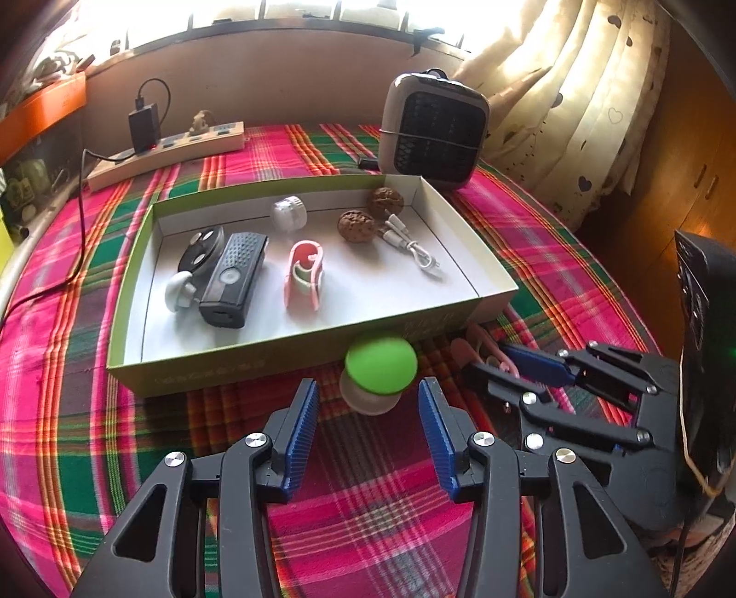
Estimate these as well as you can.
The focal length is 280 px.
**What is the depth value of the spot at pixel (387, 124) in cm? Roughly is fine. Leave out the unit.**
25

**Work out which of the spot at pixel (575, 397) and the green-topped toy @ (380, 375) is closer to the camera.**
green-topped toy @ (380, 375)

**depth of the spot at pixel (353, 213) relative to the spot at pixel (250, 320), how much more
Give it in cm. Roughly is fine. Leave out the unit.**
4

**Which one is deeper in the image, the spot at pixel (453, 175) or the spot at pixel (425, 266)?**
spot at pixel (453, 175)

